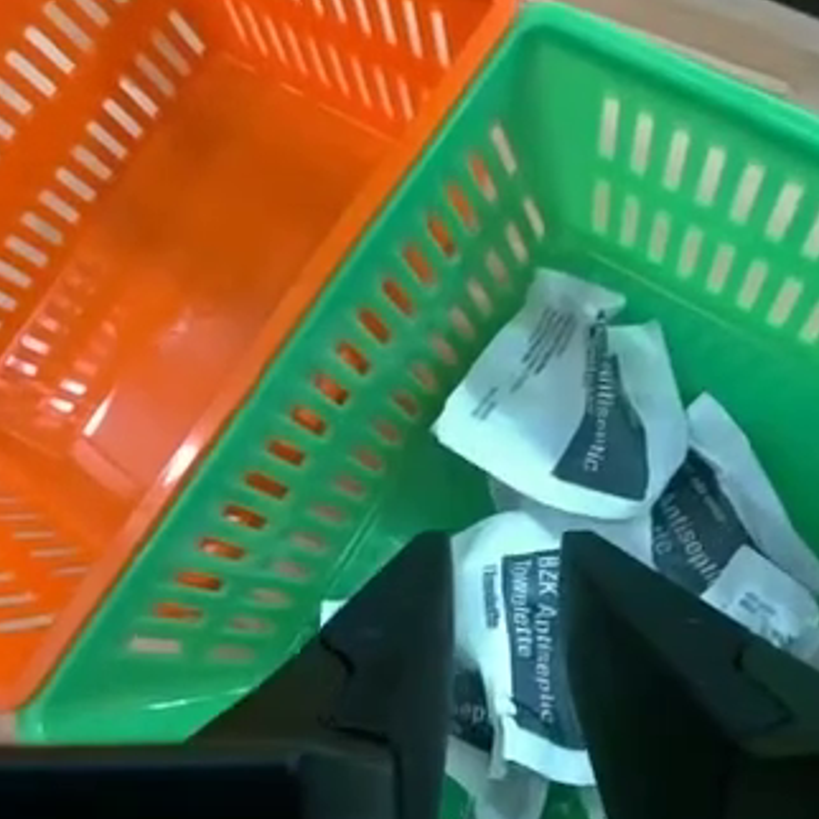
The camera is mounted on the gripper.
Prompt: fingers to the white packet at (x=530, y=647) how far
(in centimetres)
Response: About 4.6 cm.

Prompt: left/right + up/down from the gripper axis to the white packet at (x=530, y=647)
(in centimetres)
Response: 0.6 cm right, 3.5 cm down.

